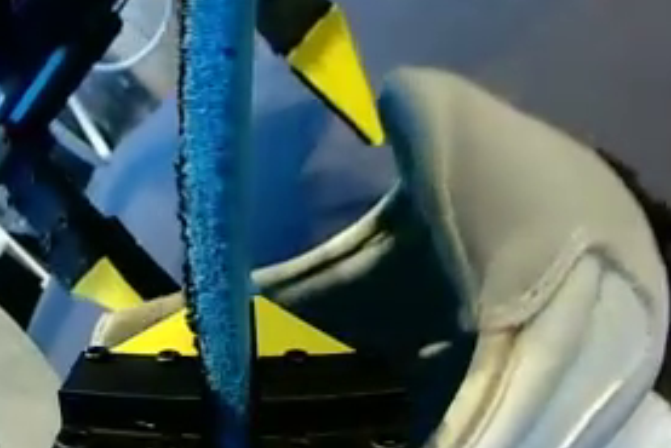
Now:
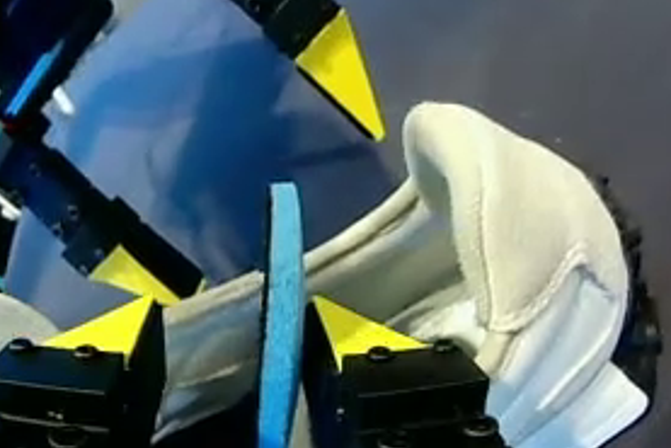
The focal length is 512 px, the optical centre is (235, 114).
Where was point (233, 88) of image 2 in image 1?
[266, 152]
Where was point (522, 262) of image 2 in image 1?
[516, 240]
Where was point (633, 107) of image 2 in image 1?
[668, 135]
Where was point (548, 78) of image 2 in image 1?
[580, 117]
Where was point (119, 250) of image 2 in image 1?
[104, 262]
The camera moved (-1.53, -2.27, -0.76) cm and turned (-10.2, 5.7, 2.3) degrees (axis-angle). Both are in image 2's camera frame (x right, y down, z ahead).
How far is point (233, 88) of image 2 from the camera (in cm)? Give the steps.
In image 1: (266, 152)
Lens distortion: small
Corrected for the turn = (266, 152) rotated by (10.2, -5.7, -2.3) degrees = (215, 60)
Parallax in y = 60 - 88 = -28 px
Pixels from centre = 60 - 114 = -54 px
Depth = (focal length * move down - pixels from centre * move ahead) / parallax = (512 * (-2.27) - (-54) * (-0.76)) / (-28) = (-1162.24 - 41.04) / (-28) = -1203.28 / (-28) = 43.0 cm
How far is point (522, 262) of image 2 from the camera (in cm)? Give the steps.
In image 1: (516, 240)
Lens distortion: too large to triangulate
Estimated depth ~ 8.3 cm
